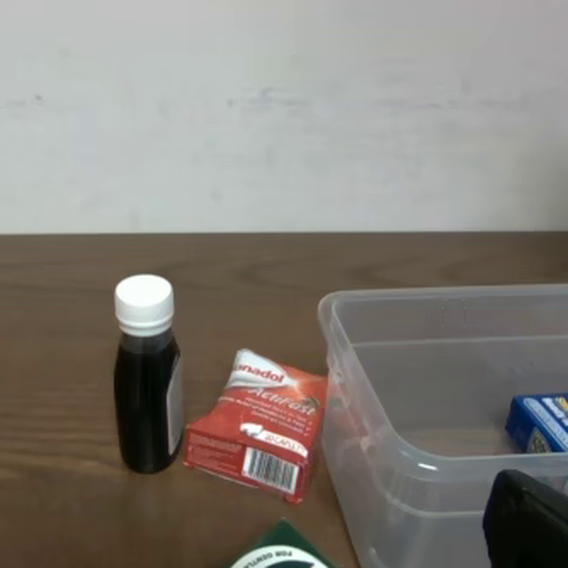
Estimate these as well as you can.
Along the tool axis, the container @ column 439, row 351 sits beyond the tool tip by 20.4 centimetres.
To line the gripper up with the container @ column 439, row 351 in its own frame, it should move 13.2 centimetres to the right and 9.1 centimetres down.
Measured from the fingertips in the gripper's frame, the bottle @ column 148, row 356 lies 3.1 centimetres to the left, 7.5 centimetres down and 17.3 centimetres forward.
